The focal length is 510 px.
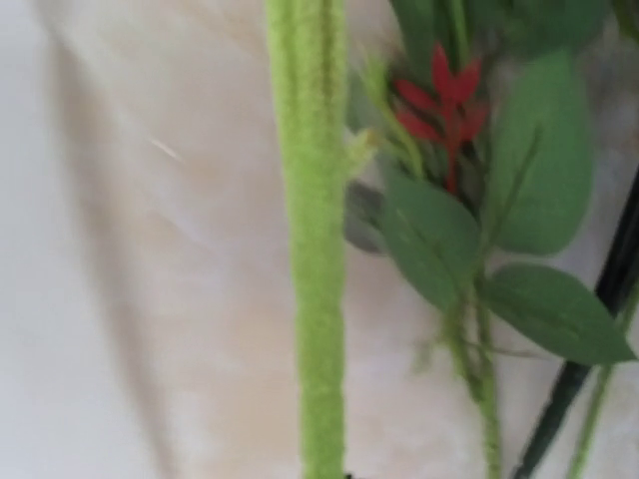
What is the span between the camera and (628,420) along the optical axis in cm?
18.7

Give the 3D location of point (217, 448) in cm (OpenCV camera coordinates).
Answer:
(-3.2, 6.9, 16.0)

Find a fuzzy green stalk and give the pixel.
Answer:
(312,258)

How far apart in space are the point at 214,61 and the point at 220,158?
1.14 inches

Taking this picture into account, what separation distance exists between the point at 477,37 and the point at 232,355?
12.6 centimetres

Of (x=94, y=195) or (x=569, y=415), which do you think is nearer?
(x=94, y=195)

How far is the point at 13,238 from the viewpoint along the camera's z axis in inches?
5.56

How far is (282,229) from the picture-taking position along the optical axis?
15.5 cm

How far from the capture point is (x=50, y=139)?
139mm

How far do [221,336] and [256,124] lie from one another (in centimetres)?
6.6

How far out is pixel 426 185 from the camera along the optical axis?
0.147 meters

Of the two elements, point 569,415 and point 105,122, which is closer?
point 105,122

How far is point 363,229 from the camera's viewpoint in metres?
0.159

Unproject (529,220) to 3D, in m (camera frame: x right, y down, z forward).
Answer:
(0.057, -0.005, 0.128)

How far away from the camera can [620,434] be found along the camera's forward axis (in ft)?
0.613

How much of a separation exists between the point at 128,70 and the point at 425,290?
113 millimetres

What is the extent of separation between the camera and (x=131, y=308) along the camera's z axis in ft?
0.492
